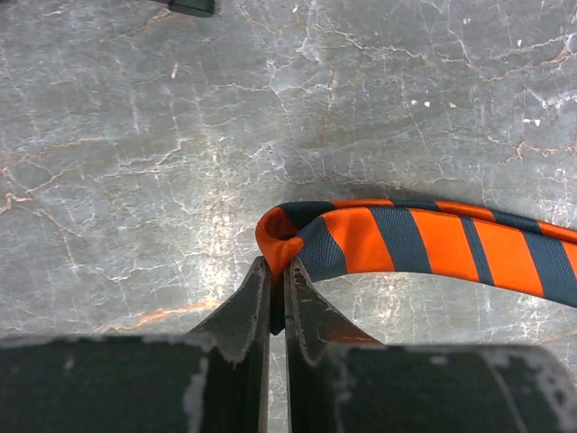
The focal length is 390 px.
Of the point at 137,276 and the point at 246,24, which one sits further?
the point at 137,276

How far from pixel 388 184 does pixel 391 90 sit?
0.050 meters

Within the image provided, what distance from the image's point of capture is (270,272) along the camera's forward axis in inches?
4.85

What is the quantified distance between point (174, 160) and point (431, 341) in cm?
18.4

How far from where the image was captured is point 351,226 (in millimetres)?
194

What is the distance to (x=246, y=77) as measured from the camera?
0.206 metres

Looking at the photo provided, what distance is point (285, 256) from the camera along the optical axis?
0.147 metres

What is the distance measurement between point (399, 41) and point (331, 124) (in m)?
0.055

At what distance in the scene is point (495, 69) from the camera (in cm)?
20.5

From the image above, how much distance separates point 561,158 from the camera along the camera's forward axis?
0.700 feet

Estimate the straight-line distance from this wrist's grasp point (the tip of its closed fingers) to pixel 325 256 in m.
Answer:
0.046

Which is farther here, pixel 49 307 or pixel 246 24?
pixel 49 307

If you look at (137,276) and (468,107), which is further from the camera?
(137,276)

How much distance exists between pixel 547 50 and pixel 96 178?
0.827 ft

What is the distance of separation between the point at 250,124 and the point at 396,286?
4.92 inches

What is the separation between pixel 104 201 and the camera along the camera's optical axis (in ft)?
0.722

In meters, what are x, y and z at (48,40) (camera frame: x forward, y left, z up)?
(0.203, 0.127, 0.093)

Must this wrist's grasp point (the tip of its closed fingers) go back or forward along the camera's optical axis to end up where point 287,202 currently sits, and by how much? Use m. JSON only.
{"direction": "forward", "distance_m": 0.070}

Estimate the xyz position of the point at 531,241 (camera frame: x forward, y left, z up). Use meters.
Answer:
(0.209, -0.131, -0.013)

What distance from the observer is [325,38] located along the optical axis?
20.2 centimetres

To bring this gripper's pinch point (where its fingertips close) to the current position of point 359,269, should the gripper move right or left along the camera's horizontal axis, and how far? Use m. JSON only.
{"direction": "right", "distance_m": 0.040}

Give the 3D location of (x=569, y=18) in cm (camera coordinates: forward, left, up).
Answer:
(20.0, -14.4, 10.1)

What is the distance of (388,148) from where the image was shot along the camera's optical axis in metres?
0.213

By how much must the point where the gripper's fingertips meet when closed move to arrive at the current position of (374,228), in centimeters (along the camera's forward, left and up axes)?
(4.7, -4.7, 1.3)

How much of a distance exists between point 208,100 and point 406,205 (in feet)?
0.393
